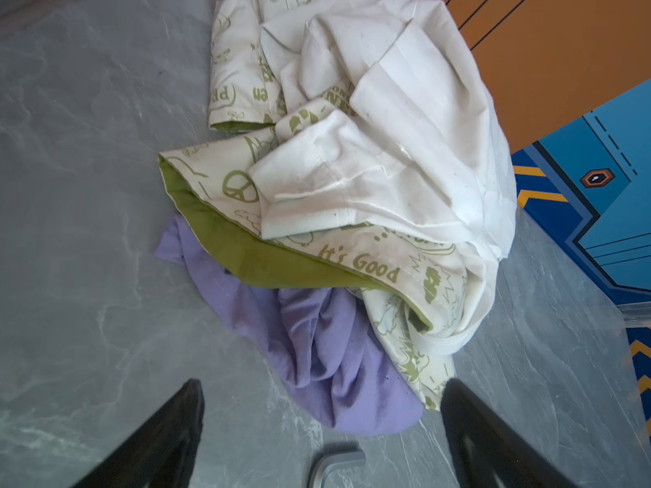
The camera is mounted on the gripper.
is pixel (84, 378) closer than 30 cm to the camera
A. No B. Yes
B
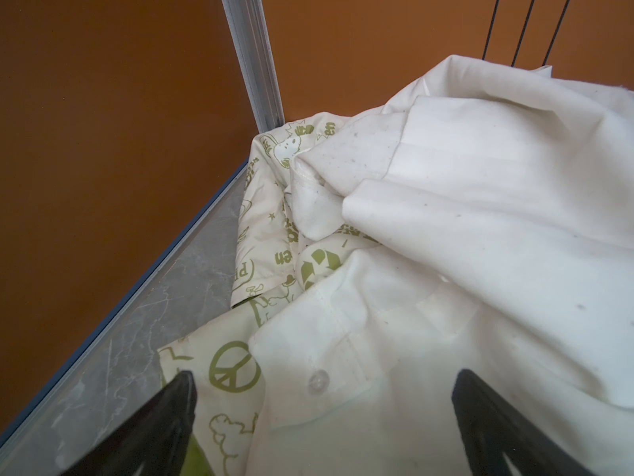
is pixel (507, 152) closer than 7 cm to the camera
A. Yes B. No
B
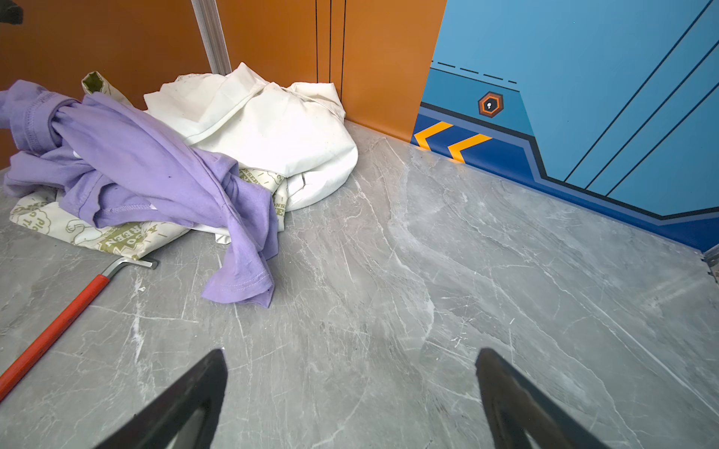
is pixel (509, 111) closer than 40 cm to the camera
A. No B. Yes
A
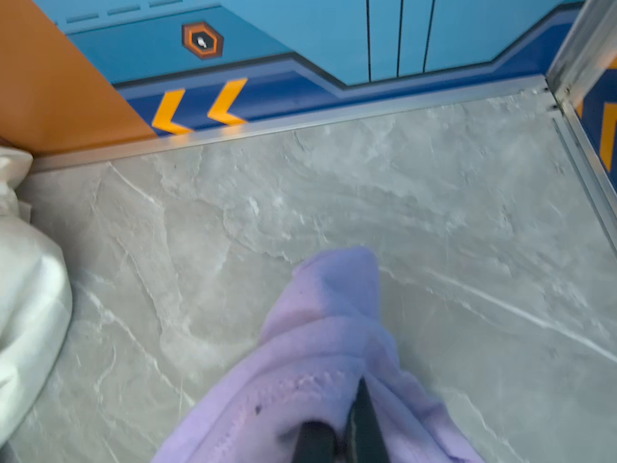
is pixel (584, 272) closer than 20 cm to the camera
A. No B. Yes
A
